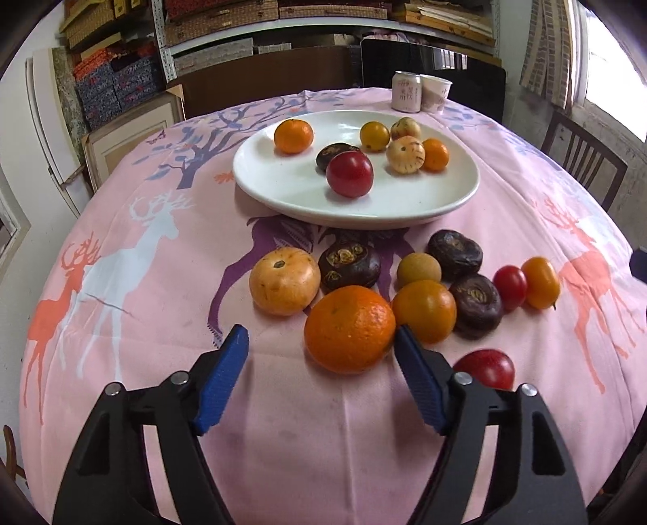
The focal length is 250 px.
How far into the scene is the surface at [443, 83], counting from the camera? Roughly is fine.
0.37 meters
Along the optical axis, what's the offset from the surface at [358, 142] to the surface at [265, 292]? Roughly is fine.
-0.16 meters
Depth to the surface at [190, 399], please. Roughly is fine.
0.06 meters
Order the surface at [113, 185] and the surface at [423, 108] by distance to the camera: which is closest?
The surface at [113, 185]
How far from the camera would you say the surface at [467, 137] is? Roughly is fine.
0.34 meters
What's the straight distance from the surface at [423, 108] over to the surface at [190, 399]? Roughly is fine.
0.60 meters
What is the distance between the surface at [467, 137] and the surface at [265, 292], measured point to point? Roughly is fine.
0.42 meters
